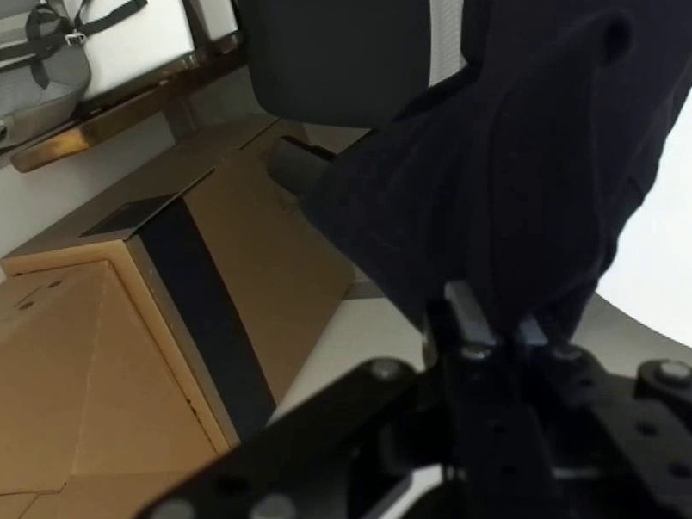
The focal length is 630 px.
How far is the spot at (x=120, y=445) from me, looking through this camera? Use a full sentence. Answer: The distance from the camera to the spot at (x=120, y=445) is 1196 millimetres.
Please report the distance between the lens and the spot at (x=182, y=84). Use a full sentence. Answer: The scene depth at the spot at (x=182, y=84) is 1166 millimetres.
i need the depth for the spot at (x=121, y=188)
Use a full sentence. Answer: From the look of it, the spot at (x=121, y=188) is 1522 millimetres from the camera.
Let me check the distance from the spot at (x=120, y=445) to the spot at (x=293, y=111). Use a full sentence. Answer: Measured point to point, the spot at (x=120, y=445) and the spot at (x=293, y=111) are 710 millimetres apart.
depth check: the spot at (x=293, y=111) beyond the spot at (x=505, y=137)? Answer: yes
Camera distance of the spot at (x=66, y=416)? Use a full sentence. Answer: The spot at (x=66, y=416) sits 1111 millimetres from the camera.
What's the distance to the spot at (x=101, y=383) from the camera position? Use a full sentence. Answer: From the lens, the spot at (x=101, y=383) is about 1175 millimetres away.
Any idea how far the spot at (x=121, y=188) is from the spot at (x=505, y=137)? Use a full sentence. Answer: The segment joining the spot at (x=121, y=188) and the spot at (x=505, y=137) has a length of 1491 millimetres.
